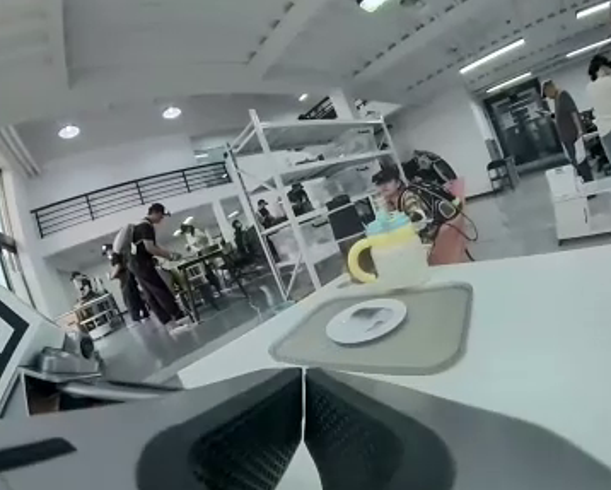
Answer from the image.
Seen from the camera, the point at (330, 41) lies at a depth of 265 cm.
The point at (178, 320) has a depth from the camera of 320 cm.
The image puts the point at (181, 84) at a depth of 224 cm.
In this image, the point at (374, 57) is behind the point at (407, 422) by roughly 319 cm.
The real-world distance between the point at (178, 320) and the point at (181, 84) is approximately 286 cm.
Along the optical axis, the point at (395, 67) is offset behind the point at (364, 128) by 73 cm.
